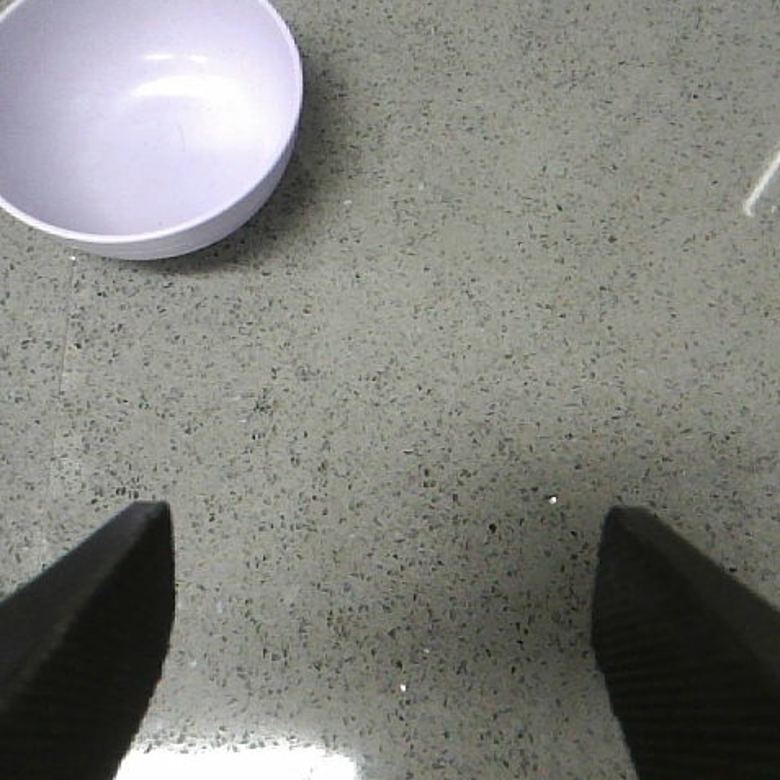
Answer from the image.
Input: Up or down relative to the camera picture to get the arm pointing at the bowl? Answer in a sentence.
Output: Go up to aim at the bowl.
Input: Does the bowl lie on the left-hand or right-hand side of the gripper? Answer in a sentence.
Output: The answer is left.
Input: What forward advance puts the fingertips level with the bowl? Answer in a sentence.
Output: I'd say 285 mm.
